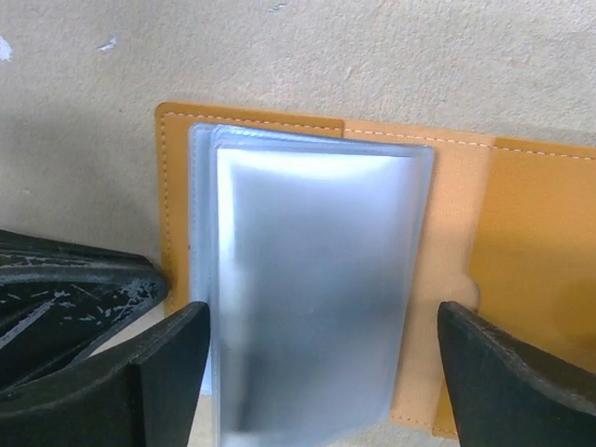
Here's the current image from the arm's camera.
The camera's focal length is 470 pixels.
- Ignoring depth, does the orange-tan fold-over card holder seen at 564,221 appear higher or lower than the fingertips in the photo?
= higher
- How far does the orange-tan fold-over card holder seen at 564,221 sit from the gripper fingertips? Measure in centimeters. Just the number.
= 7.8
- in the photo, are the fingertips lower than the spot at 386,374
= no
